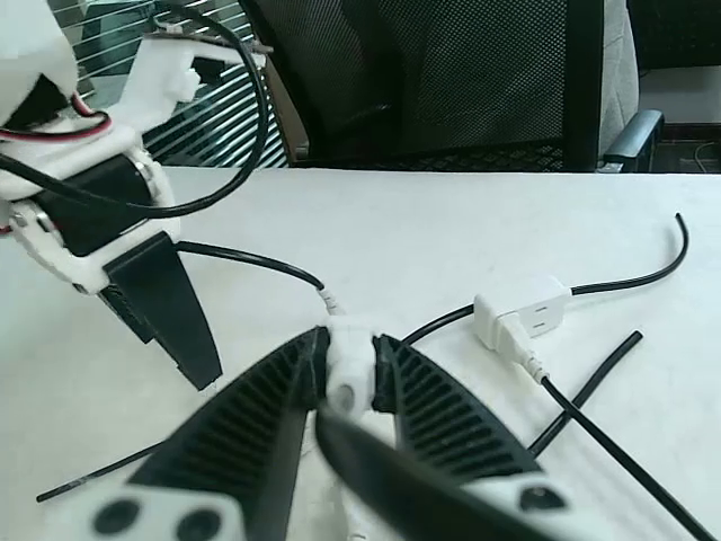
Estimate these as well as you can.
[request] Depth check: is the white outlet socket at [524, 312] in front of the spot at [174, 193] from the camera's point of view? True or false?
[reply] true
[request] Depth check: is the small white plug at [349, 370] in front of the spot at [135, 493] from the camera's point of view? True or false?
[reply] false
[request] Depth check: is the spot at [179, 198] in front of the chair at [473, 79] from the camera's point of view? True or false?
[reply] true
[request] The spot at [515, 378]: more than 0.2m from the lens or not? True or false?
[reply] true
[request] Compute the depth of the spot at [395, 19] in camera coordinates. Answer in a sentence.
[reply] Along the camera's viewing axis, the spot at [395, 19] is 60.0cm out.
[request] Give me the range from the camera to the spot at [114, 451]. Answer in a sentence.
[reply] Relative to the camera, the spot at [114, 451] sits at a depth of 26.6cm.
